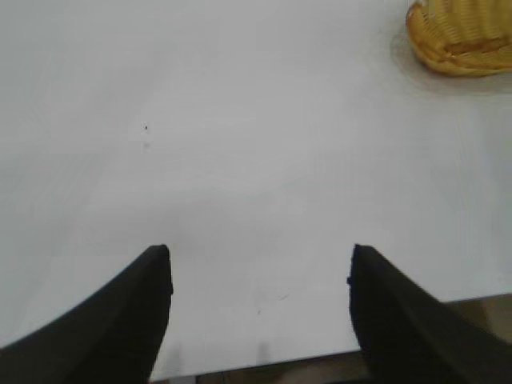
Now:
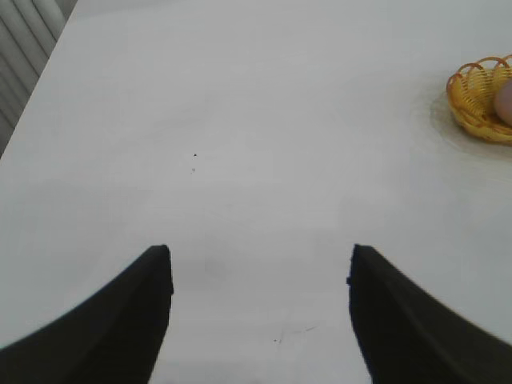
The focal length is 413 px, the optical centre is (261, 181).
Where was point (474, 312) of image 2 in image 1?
[446, 254]
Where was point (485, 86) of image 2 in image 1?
[445, 13]
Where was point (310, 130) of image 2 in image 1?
[267, 82]
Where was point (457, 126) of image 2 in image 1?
[418, 62]
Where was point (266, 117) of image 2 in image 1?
[219, 73]
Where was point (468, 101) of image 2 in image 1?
[429, 32]
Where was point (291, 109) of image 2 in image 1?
[244, 61]
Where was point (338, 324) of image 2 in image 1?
[314, 285]
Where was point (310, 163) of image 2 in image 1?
[270, 120]
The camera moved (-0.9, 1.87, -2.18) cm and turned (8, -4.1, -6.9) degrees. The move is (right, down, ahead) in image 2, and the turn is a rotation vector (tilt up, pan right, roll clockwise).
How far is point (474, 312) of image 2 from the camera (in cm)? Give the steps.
In image 1: (446, 254)
Lens distortion: small
Corrected for the turn = (446, 254) rotated by (-8, 4.1, 6.9) degrees = (476, 345)
Disparity in y = 345 − 312 = 33 px
Pixels from centre = 345 − 181 = 164 px
Depth = (focal length × move down − pixels from centre × move ahead) ÷ disparity = (413 × 1.87 − 164 × (-2.18)) ÷ 33 = (772.31 − (-357.52)) ÷ 33 = 1129.83 ÷ 33 = 34.2 cm
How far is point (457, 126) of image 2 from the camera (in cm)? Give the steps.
In image 1: (418, 62)
Lens distortion: small
Corrected for the turn = (418, 62) rotated by (-8, 4.1, 6.9) degrees = (458, 141)
Disparity in y = 141 − 126 = 15 px
Pixels from centre = 141 − 181 = -40 px
Depth = (focal length × move down − pixels from centre × move ahead) ÷ disparity = (413 × 1.87 − (-40) × (-2.18)) ÷ 15 = (772.31 − 87.2) ÷ 15 = 685.11 ÷ 15 = 45.7 cm
